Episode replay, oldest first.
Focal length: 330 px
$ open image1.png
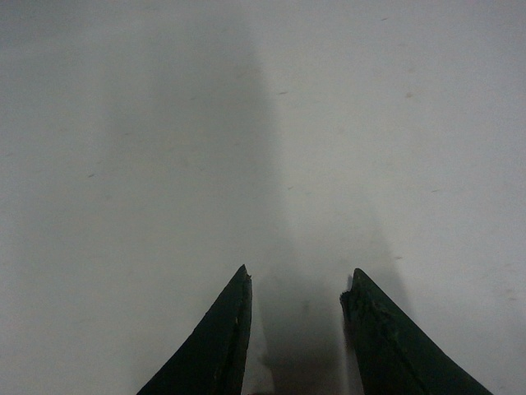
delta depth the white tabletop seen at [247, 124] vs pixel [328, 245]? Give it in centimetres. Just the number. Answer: 2.1
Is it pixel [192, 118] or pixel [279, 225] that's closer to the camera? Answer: pixel [279, 225]
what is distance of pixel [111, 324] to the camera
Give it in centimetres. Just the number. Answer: 10.7
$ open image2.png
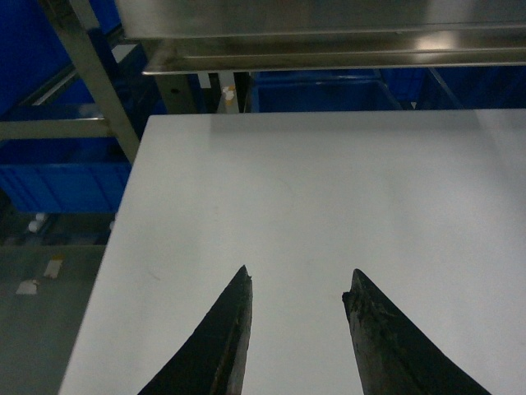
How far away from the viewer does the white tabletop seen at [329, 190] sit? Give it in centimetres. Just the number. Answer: 33.8
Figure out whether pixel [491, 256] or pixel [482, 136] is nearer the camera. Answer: pixel [491, 256]
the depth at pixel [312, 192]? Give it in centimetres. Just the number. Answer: 33.8
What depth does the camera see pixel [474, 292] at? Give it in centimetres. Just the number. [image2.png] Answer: 27.3
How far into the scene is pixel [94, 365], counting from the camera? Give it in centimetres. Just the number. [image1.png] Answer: 10.3
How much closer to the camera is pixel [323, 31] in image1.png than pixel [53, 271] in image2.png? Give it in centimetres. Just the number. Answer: 106.2
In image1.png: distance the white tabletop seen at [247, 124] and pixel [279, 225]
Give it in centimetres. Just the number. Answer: 4.4
